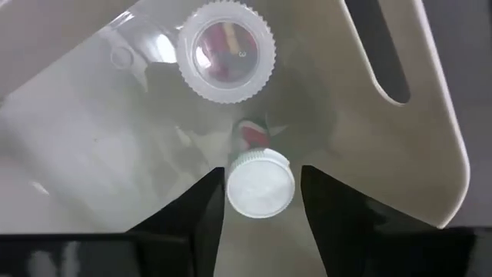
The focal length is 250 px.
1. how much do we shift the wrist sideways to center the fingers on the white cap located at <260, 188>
0.005 m left
